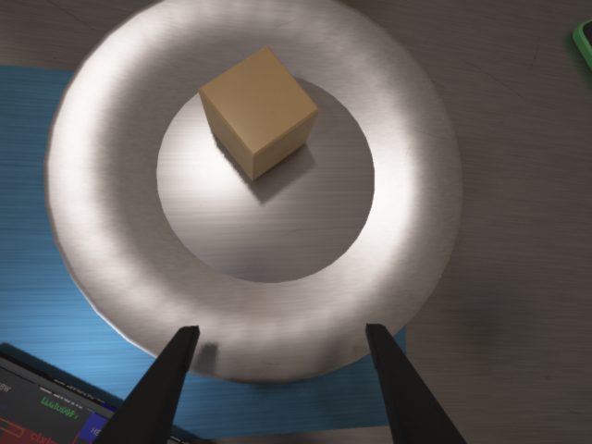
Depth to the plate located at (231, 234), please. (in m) approx. 0.193m
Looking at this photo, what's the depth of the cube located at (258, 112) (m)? approx. 0.159m
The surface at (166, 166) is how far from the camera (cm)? approx. 19.3cm
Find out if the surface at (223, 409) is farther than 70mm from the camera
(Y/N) Y
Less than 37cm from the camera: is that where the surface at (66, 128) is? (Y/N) Y
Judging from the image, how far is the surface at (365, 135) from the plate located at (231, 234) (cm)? approx. 11.6cm
